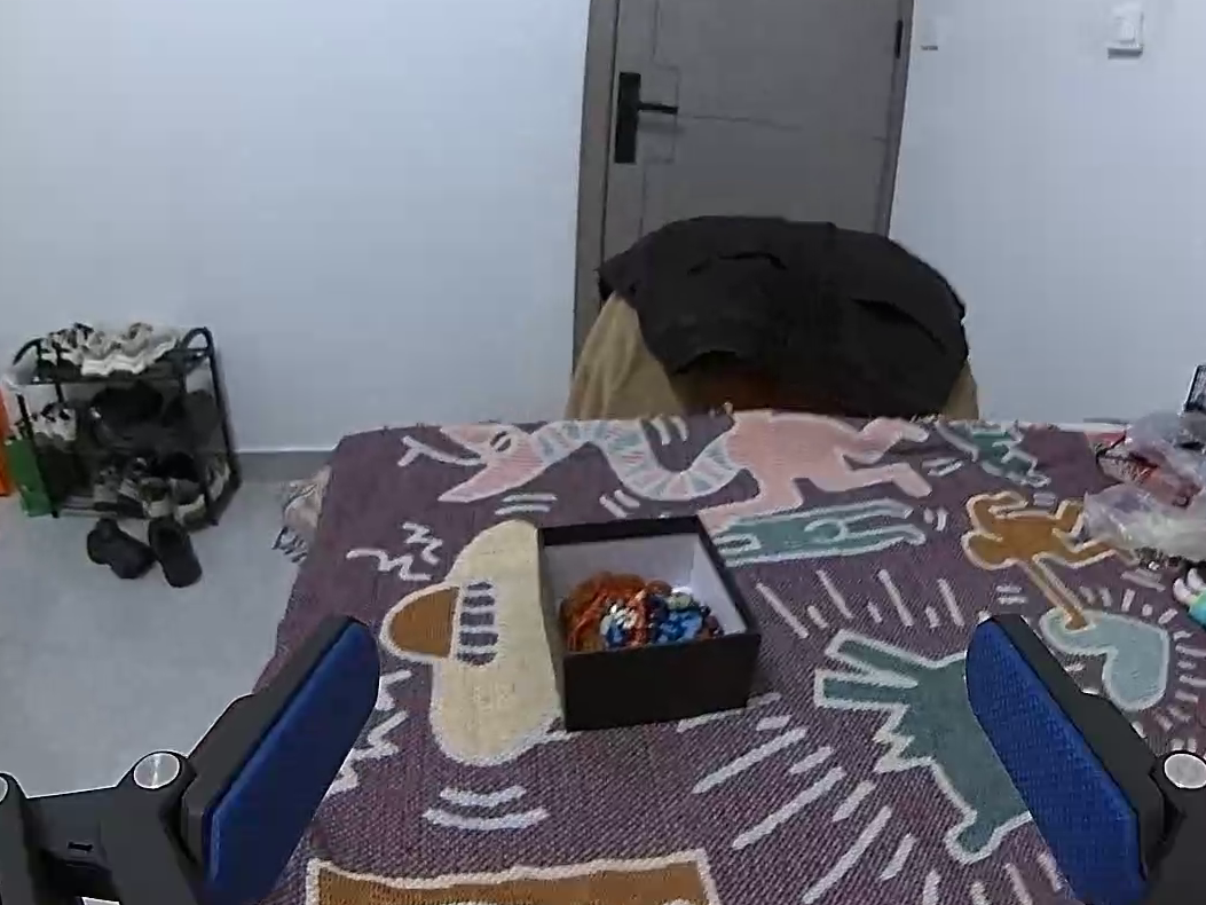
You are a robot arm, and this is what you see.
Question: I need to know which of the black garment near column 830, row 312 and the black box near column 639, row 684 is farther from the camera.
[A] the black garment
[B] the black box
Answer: A

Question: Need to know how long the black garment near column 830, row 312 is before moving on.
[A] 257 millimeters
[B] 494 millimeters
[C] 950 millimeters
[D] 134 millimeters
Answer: B

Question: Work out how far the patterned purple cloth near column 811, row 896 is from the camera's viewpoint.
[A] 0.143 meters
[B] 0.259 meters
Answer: B

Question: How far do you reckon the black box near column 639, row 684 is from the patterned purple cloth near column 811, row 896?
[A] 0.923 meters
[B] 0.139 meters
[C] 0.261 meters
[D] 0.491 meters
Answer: B

